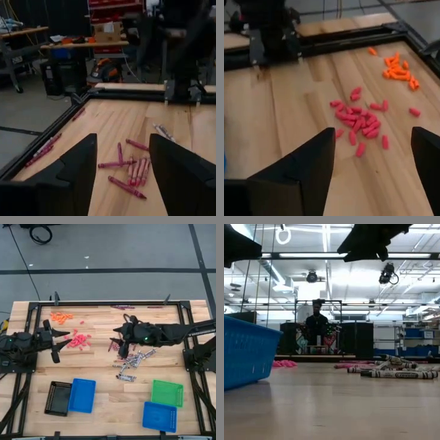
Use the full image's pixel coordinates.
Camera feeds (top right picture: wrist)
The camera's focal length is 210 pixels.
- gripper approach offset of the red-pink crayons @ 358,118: 280mm
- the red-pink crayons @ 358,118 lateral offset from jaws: Left by 3mm
